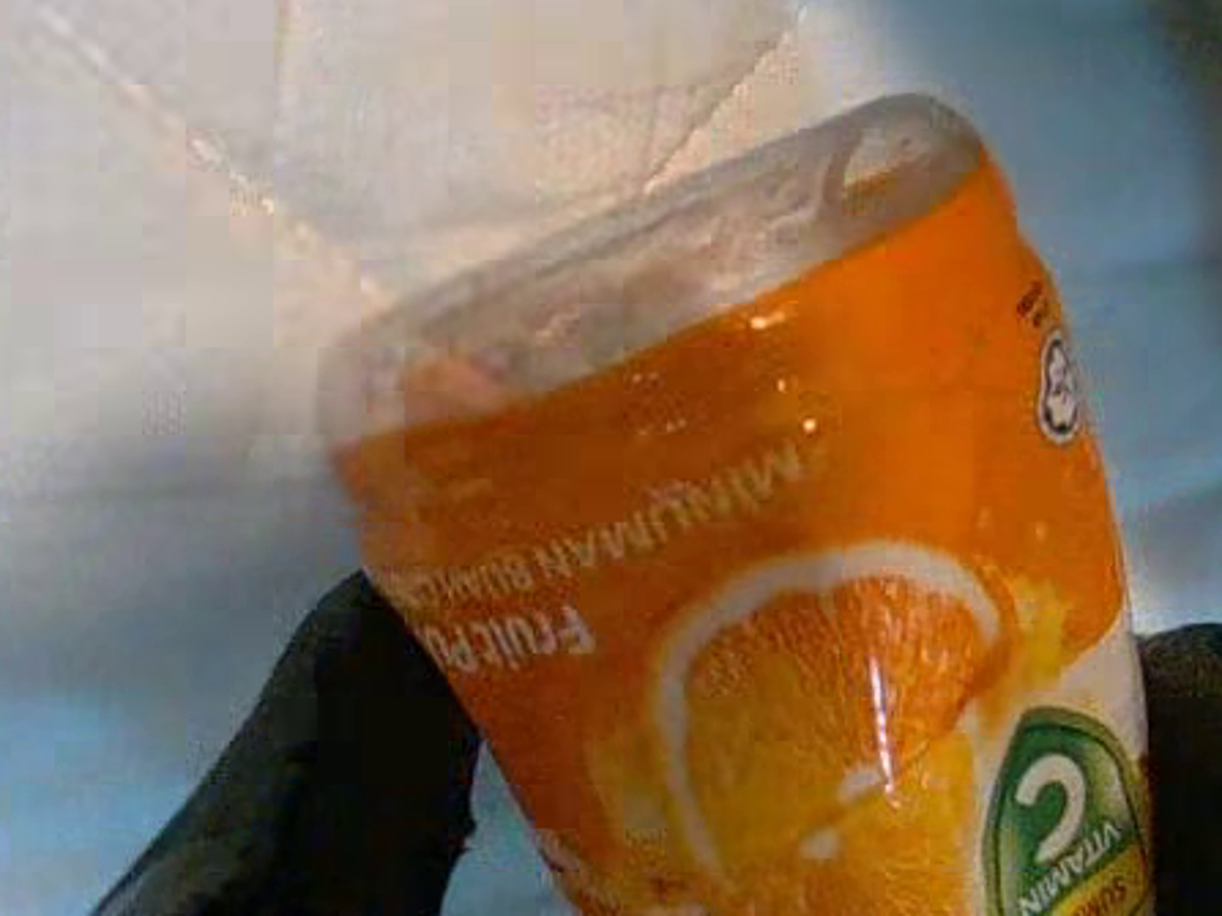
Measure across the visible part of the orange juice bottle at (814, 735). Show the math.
Physical span ≈ 4.4 cm
Edge pixels: (532, 821), (1131, 639)
Span in the image = √((1131 - 532)² + (821 - 639)²) = 626 px
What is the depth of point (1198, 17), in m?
0.117
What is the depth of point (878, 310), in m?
0.065
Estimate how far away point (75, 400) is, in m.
0.085
